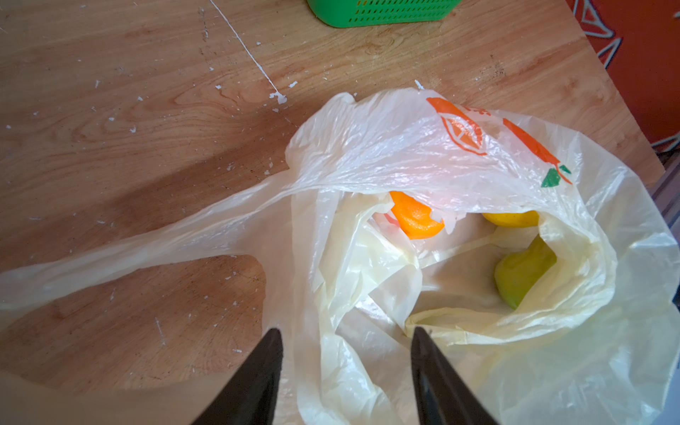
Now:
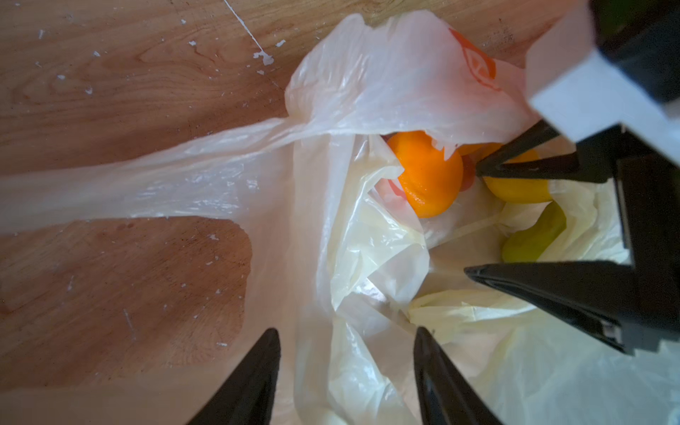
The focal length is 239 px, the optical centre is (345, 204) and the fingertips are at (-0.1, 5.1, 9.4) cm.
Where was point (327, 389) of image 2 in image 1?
[326, 396]
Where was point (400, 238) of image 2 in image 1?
[396, 260]
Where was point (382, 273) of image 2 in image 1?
[382, 289]
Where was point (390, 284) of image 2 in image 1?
[389, 300]
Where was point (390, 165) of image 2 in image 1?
[381, 202]
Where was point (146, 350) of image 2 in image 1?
[173, 353]
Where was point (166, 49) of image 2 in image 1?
[197, 92]
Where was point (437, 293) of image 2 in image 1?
[431, 310]
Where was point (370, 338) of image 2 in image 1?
[368, 350]
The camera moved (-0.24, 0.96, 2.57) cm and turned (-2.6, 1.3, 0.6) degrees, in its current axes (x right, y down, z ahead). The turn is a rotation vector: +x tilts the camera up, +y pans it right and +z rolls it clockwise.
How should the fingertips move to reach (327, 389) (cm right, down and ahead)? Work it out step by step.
In image 1: (326, 396)
Lens distortion: small, but non-square pixels can throw off triangulation
Depth by eye ≈ 13.8 cm
Right of the camera ≈ -1.0 cm
Down from the camera ≈ 10.0 cm
Offset = (right, down, depth) − fingertips = (-1.0, 10.0, 13.8) − (-0.1, 5.1, 9.4) = (-0.9, 4.9, 4.4) cm
Would closing now pinch that exact spot? no
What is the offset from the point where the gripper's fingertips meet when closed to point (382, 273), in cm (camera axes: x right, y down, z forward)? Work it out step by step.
In image 1: (382, 289)
Lens distortion: small
Without the rotation = (382, 289) rotated by (2.6, -1.3, -0.6) degrees = (377, 276)
Shift in x = 377 − 382 = -5 px, too small to triangulate
Depth by eye ≈ 20.7 cm
Right of the camera ≈ 3.2 cm
Down from the camera ≈ 5.6 cm
Offset = (right, down, depth) − fingertips = (3.2, 5.6, 20.7) − (-0.1, 5.1, 9.4) = (3.3, 0.5, 11.3) cm
Would closing now pinch that exact spot? no
